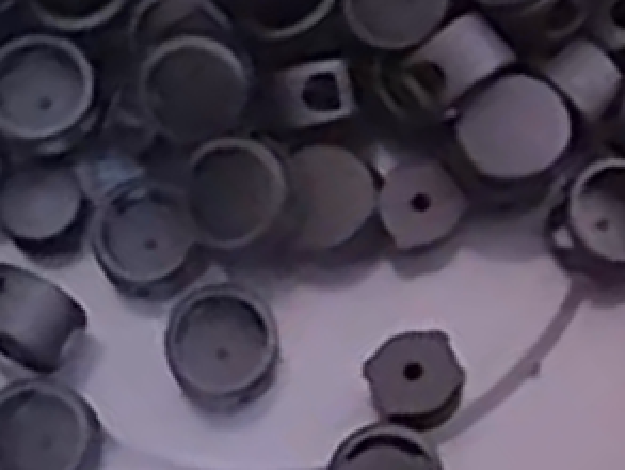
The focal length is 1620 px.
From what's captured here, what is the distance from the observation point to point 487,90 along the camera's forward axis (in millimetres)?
242

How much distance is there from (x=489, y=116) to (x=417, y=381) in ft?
0.13

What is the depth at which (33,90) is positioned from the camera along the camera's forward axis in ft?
0.84

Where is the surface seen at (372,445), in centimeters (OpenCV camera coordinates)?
(0.9, 3.1, 23.7)

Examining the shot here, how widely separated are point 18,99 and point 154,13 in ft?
0.08

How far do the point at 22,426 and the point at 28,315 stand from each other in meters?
0.02

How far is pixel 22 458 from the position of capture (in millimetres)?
247

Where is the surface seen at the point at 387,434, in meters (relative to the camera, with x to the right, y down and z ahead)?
(0.011, 0.029, 0.238)

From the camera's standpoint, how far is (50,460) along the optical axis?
0.814 ft

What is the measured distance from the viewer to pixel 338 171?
0.810ft

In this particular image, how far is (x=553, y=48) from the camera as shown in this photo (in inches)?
9.76

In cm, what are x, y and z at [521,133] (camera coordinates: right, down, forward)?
(3.1, -1.5, 23.8)

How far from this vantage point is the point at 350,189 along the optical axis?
0.806 ft

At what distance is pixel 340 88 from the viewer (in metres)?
0.25

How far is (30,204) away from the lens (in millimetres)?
255
